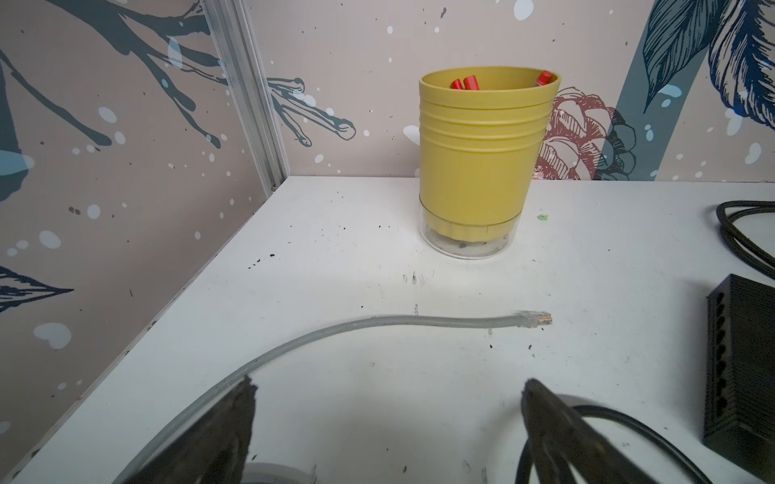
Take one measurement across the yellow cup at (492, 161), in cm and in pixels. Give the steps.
Real size ≈ 10.1 cm
Endpoints: (420, 162), (536, 161)
Size in the image = √((536 - 420)² + (162 - 161)²) = 116 px
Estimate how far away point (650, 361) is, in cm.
19.8
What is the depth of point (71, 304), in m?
0.242
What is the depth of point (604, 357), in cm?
20.2
